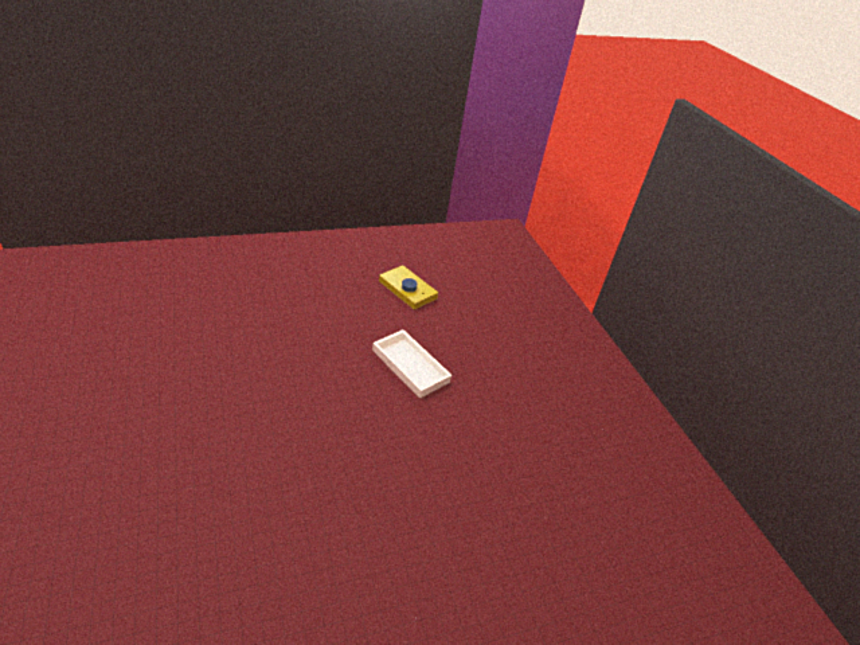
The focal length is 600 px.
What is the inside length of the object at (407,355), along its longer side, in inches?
3.6
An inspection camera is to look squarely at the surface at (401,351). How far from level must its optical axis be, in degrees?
90
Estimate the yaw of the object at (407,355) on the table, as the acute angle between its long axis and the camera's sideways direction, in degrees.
50
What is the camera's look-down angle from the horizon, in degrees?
40
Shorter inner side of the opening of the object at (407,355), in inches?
1.6
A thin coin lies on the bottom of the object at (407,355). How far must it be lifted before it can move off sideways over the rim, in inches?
0.4
